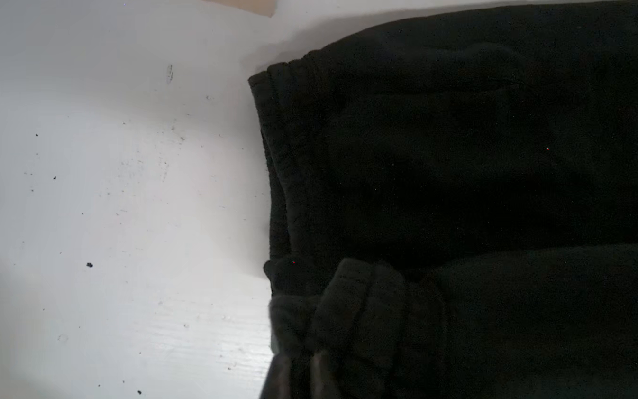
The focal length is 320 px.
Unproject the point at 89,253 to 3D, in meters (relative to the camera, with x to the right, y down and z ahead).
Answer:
(-0.158, 0.035, 0.211)

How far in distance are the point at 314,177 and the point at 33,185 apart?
0.19 metres

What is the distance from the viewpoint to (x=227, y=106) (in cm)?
22.7

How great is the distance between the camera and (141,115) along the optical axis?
0.21 meters

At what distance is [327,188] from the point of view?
22.1cm

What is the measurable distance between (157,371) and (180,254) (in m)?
0.08

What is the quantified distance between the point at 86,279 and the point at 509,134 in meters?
0.32

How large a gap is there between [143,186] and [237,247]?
0.08m

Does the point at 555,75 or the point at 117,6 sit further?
the point at 555,75

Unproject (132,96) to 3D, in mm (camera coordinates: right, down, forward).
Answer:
(-130, -67, 212)

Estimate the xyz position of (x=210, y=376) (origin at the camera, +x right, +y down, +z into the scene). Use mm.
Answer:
(-81, 121, 235)

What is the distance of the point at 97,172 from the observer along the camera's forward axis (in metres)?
0.21

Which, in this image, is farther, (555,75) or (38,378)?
(555,75)

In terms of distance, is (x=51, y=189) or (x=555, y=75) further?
(x=555, y=75)

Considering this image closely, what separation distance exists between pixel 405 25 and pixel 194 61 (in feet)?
0.52

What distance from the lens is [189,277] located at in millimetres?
228

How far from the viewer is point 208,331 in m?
0.23

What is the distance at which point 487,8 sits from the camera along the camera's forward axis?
0.857ft

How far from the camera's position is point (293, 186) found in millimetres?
216

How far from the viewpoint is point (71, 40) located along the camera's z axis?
20.1 cm

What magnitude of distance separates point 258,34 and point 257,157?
85 millimetres
